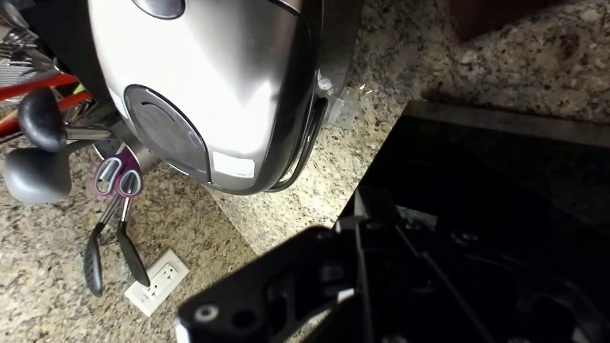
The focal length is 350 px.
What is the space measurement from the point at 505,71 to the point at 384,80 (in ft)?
0.43

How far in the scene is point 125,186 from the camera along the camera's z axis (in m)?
0.60

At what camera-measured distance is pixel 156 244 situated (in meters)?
0.70

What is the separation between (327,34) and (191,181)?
0.57 m

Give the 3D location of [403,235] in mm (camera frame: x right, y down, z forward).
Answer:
(34, 22, 122)

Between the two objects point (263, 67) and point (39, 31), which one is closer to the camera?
point (263, 67)

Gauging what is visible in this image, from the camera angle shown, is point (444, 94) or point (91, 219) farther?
point (91, 219)

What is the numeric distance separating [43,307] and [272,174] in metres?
0.47

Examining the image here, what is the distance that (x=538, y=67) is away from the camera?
34.8cm

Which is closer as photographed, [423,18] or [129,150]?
[423,18]

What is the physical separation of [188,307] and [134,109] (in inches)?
12.17

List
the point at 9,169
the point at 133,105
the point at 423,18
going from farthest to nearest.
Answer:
the point at 9,169 → the point at 423,18 → the point at 133,105

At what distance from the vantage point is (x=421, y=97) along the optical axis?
1.394ft

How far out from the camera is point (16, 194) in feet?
1.51

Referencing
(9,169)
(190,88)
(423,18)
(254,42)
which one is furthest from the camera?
(9,169)

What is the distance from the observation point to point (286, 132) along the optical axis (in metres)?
0.33

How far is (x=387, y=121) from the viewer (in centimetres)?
47.0

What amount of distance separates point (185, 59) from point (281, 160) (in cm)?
13.6

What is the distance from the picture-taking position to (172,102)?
12.12 inches

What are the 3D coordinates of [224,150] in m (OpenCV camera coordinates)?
(-0.078, -0.020, 0.329)

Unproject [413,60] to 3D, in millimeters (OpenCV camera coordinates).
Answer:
(122, -128, 402)

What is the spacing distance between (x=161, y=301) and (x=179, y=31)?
58.8 centimetres

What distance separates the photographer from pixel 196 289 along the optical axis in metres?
0.74
